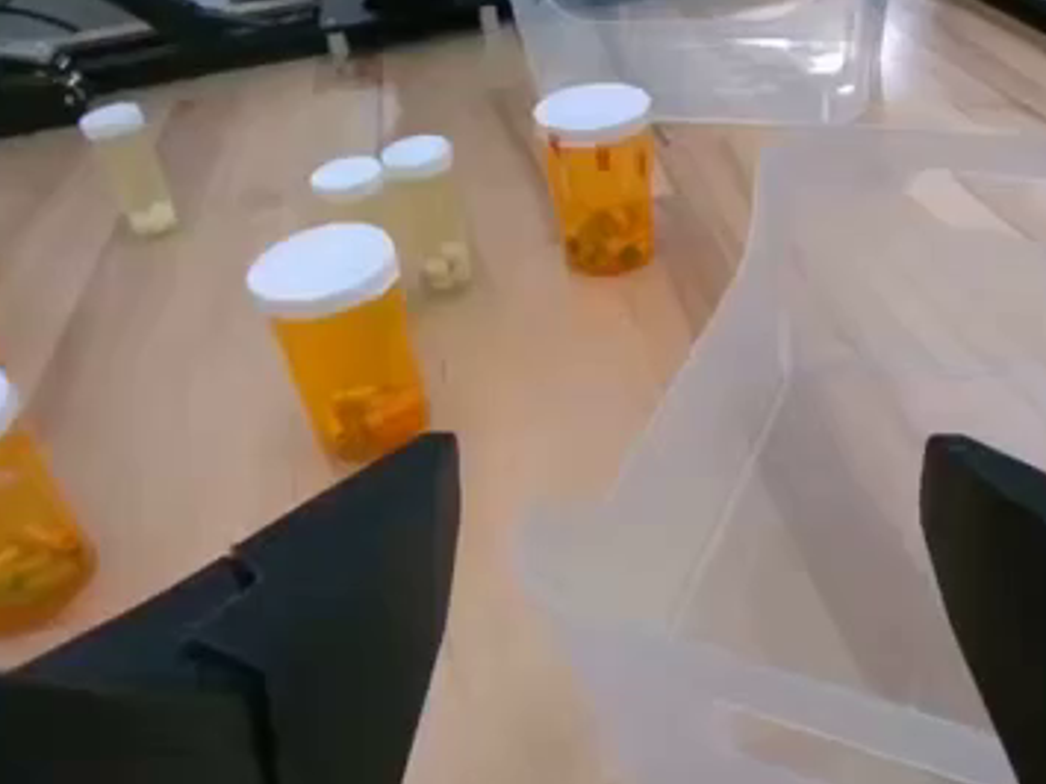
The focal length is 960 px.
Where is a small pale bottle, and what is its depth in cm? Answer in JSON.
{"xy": [119, 134], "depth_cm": 44.4}
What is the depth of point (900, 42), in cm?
57.1
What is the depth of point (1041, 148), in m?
0.269
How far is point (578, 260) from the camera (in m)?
0.394
